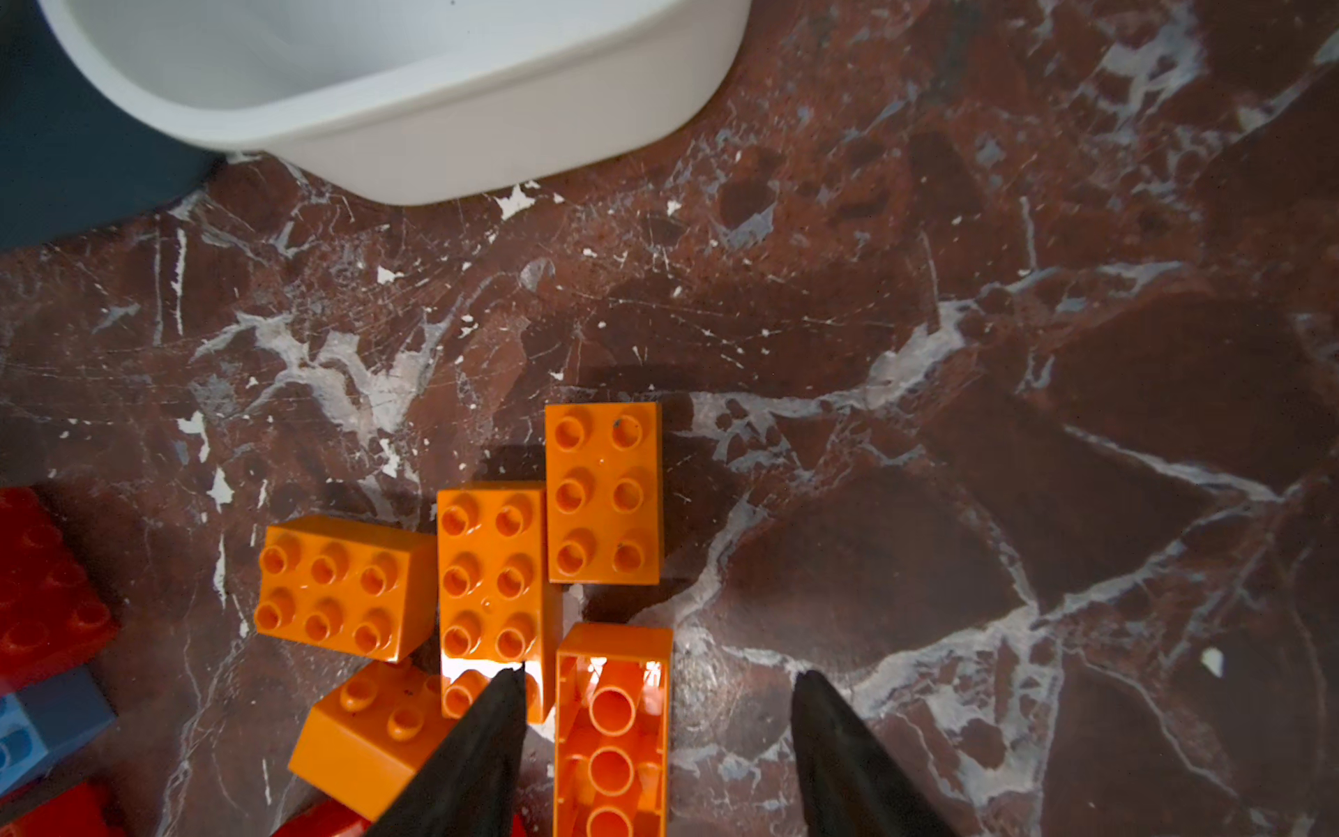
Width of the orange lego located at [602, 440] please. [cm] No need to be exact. 3 cm
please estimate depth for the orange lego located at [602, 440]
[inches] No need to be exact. 5 in
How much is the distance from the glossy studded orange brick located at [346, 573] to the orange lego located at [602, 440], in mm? 88 mm
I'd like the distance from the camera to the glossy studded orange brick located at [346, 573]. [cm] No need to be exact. 14 cm
